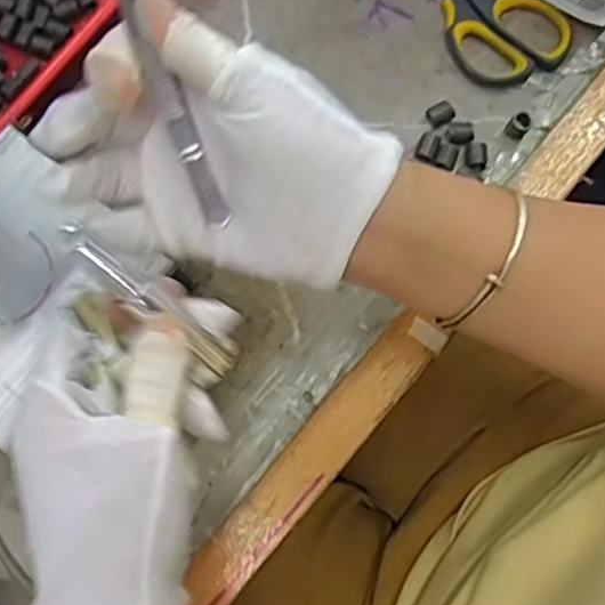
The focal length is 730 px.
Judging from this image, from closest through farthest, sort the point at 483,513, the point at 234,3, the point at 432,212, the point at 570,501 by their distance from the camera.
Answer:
1. the point at 432,212
2. the point at 570,501
3. the point at 483,513
4. the point at 234,3

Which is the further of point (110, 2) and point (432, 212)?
point (110, 2)

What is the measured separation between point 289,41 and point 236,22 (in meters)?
0.039

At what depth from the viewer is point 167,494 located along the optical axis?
25.0 centimetres

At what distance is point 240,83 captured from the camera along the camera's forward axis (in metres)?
0.257

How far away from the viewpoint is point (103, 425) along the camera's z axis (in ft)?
0.848

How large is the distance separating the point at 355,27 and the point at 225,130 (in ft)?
0.701

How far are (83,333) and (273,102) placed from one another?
0.107 metres

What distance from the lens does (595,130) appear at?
1.326ft

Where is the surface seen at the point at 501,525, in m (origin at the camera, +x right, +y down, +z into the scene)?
(0.105, 0.118, 0.389)

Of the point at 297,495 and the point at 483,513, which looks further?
the point at 483,513

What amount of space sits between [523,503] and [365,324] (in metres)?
0.125

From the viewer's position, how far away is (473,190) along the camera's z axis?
301 mm

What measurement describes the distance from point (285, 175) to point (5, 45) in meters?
0.259

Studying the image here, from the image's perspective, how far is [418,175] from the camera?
286 mm

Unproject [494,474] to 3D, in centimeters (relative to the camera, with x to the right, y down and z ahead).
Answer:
(11.4, 10.2, 43.8)

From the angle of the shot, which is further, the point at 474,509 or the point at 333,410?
the point at 474,509

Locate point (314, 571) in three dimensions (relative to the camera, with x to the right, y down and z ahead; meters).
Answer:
(0.007, 0.162, 0.442)

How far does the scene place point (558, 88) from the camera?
434 millimetres

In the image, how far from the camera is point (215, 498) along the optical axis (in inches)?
15.16

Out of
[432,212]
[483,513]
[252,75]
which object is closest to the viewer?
[252,75]

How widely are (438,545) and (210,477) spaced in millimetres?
143

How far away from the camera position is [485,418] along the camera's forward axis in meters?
0.456
